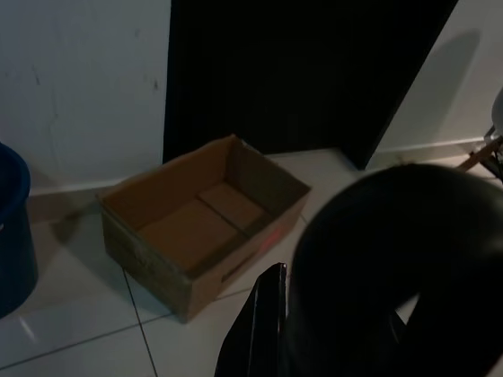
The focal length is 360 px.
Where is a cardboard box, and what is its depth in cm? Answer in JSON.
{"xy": [207, 192], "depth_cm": 113.8}
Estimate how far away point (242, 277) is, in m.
0.97
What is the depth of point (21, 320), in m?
0.76
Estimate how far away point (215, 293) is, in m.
0.88
